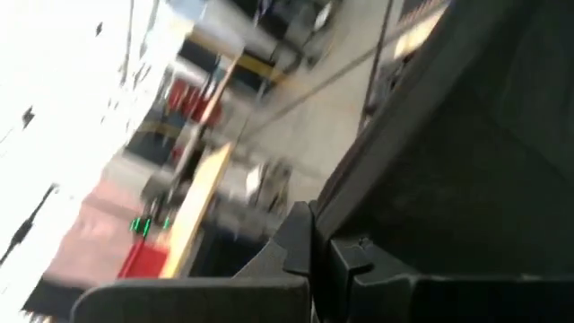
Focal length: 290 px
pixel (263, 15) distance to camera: 4180 millimeters
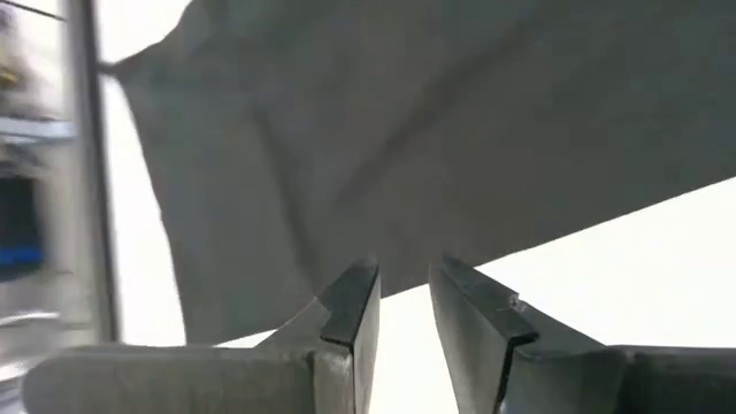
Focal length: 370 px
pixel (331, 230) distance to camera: 221 millimeters
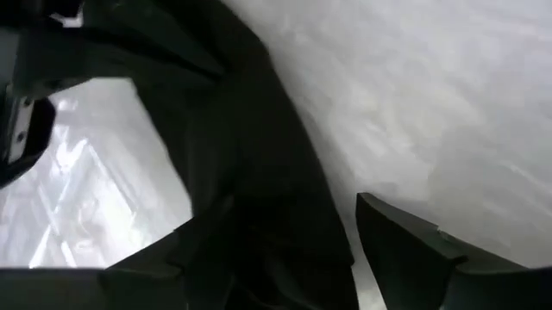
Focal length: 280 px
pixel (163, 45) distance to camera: 154 millimeters
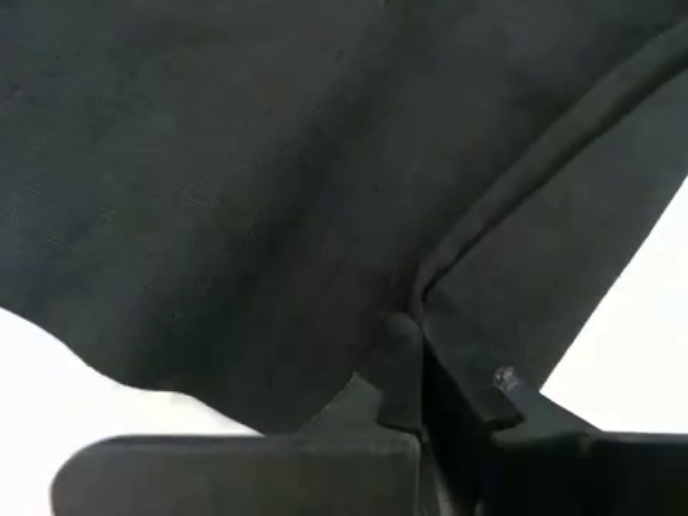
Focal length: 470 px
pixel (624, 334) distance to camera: 145 millimeters
